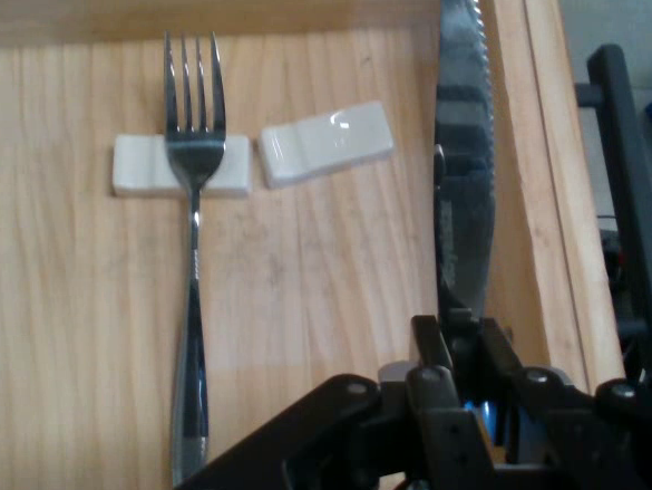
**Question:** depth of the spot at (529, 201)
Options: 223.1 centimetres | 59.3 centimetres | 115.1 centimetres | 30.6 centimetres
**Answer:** 30.6 centimetres

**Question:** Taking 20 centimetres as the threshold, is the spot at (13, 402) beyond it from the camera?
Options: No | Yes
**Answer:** Yes

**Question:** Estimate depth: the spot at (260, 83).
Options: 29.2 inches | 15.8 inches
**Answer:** 15.8 inches

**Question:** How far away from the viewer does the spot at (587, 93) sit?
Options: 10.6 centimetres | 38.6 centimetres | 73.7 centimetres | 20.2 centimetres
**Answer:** 38.6 centimetres

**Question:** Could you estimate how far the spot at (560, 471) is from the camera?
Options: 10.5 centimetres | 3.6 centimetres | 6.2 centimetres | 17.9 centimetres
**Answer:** 10.5 centimetres

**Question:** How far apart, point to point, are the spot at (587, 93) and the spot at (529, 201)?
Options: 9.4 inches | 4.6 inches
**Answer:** 4.6 inches

